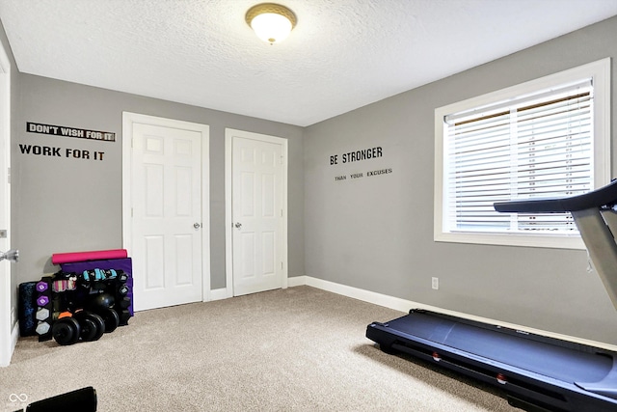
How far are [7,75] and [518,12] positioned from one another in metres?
3.72

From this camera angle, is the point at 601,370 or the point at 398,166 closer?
the point at 601,370

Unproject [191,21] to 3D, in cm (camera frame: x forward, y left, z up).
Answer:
(232, 83, 131)

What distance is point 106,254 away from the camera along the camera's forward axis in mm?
3391

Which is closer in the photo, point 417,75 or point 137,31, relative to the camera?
point 137,31

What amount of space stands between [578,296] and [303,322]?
233 centimetres

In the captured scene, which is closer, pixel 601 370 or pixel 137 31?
pixel 601 370

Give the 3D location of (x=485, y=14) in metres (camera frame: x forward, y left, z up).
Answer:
(2.26, -1.23, 1.33)

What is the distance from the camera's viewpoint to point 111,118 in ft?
11.8

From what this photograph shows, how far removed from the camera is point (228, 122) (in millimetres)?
4418

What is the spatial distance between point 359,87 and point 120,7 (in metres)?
2.29

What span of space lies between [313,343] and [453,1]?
9.05ft

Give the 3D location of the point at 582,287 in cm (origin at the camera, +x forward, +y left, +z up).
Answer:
(243, -205, -61)

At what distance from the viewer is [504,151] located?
2.95 metres

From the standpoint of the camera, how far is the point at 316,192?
4.95 meters

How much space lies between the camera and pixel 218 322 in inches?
132

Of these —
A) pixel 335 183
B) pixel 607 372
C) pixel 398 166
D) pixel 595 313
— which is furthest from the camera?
pixel 335 183

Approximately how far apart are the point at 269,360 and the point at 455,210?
7.48ft

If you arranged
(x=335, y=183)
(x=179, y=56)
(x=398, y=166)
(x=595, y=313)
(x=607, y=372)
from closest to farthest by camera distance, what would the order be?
(x=607, y=372)
(x=595, y=313)
(x=179, y=56)
(x=398, y=166)
(x=335, y=183)

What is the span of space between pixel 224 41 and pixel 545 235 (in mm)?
3009

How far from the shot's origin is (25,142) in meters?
3.14

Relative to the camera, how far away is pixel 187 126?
4.08m

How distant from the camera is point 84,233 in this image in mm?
3420
